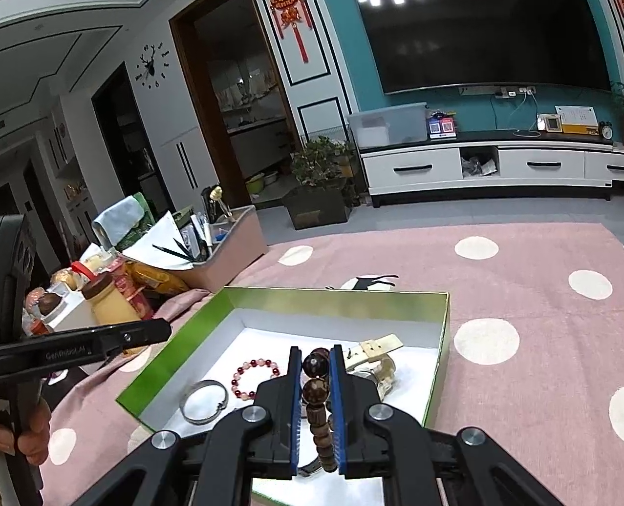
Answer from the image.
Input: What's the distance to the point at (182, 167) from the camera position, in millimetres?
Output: 2765 mm
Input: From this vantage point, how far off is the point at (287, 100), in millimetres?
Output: 2048 mm
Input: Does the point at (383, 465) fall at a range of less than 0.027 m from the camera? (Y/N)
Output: N
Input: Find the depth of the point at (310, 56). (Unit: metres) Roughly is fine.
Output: 1.81 m
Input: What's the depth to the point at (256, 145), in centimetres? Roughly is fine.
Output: 335 cm
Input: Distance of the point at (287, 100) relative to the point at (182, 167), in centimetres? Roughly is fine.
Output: 136 cm
